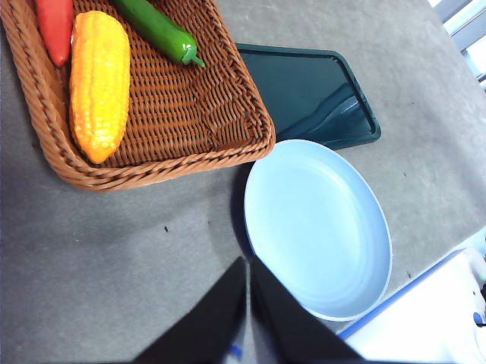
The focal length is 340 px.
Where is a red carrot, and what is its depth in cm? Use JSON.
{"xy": [55, 26], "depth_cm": 29.1}
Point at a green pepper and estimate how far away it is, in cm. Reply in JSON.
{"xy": [160, 31], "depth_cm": 34.7}
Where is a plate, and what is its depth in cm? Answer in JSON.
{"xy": [319, 228], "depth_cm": 39.8}
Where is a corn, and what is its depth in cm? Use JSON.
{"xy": [99, 83], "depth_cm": 26.6}
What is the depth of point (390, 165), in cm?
53.1
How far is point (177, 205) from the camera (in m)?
0.322
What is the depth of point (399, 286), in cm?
43.0
